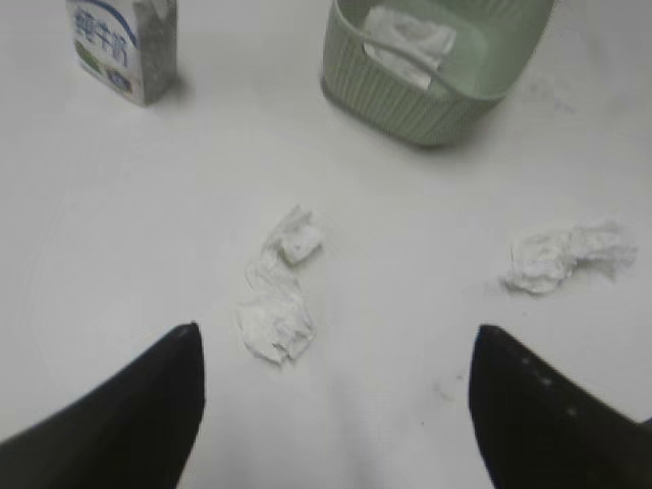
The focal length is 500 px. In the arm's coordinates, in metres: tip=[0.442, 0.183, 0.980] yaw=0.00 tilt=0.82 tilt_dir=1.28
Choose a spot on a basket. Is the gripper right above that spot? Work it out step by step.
Basket: at (499, 31)
Where the gripper would land: (230, 416)
Offset right in the picture ≈ 0.215 m
Offset up in the picture ≈ 0.345 m
Picture right, in the arm's axes = (cos(yaw), sin(yaw)) = (cos(0.00), sin(0.00)) = (1.000, 0.000)
Picture up, in the arm's axes = (-sin(yaw), cos(yaw)) = (0.000, 1.000)
Move = offset right × picture right + offset up × picture up = 0.215 × (1.000, 0.000) + 0.345 × (0.000, 1.000) = (0.215, 0.345) m
New position = tip + move = (0.442, 0.183) + (0.215, 0.345) = (0.657, 0.528) m
Length of the move = √(0.215² + 0.345²) = 0.407 m
Lined up (within 0.02 m)? 0.407 ≥ 0.02, so no
